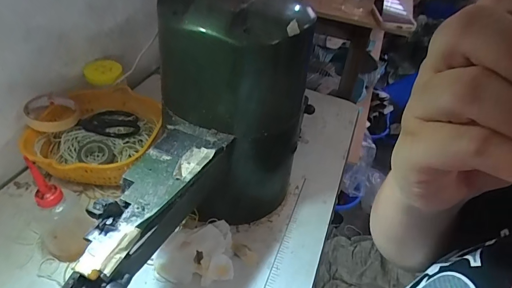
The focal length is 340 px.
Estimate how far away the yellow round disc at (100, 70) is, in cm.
66.8
